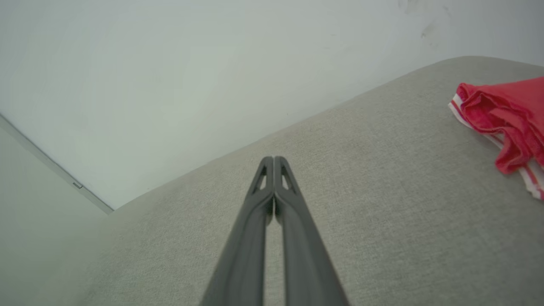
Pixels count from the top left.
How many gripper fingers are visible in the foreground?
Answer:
Two gripper fingers are visible.
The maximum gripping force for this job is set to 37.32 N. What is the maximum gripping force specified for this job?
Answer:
37.32 N
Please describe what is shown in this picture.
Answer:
The picture shows a grey, fabric-like surface beside a pale wall, with a gripper in the foreground and a crumpled red cloth with white edging at the right.
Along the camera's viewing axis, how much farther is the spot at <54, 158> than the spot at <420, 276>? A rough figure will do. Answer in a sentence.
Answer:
The depth offset of the spot at <54, 158> relative to the spot at <420, 276> is 70 cm.
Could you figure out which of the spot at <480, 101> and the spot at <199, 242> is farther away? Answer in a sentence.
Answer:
Comparing the spot at <480, 101> with the spot at <199, 242>, the object at greater depth is the spot at <199, 242>.
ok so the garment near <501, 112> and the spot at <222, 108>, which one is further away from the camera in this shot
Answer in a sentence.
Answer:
Of the pair the garment near <501, 112> and the spot at <222, 108>, the one farther out is the spot at <222, 108>.
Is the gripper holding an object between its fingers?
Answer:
No, the gripper is not holding anything.
